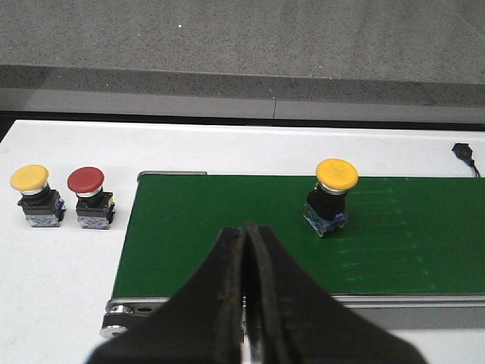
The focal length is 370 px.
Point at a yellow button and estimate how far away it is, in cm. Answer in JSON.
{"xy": [336, 174], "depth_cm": 34.2}
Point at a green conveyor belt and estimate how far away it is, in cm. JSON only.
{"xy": [411, 238], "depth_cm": 38.3}
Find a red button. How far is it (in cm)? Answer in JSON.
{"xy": [85, 180], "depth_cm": 41.3}
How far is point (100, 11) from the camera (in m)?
0.676
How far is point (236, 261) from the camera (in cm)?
9.3
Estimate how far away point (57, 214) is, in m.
0.447
